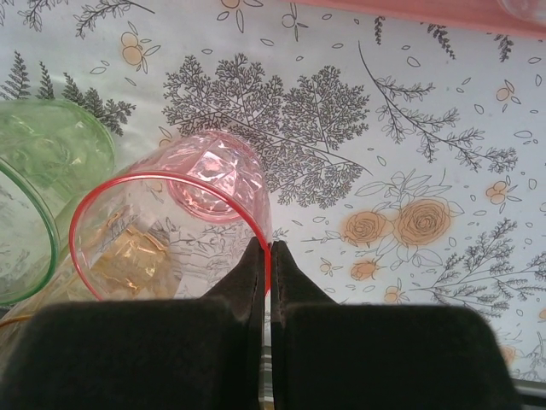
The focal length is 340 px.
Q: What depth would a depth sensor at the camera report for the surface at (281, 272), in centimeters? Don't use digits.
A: Ten centimetres
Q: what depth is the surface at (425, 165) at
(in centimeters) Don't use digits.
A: Twenty-two centimetres
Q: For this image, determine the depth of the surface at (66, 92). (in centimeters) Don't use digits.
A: Nineteen centimetres
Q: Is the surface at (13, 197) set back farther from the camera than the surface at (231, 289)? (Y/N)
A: Y
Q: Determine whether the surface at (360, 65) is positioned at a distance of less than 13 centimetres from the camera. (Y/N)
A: N
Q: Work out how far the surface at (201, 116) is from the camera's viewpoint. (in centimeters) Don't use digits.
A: Twenty centimetres
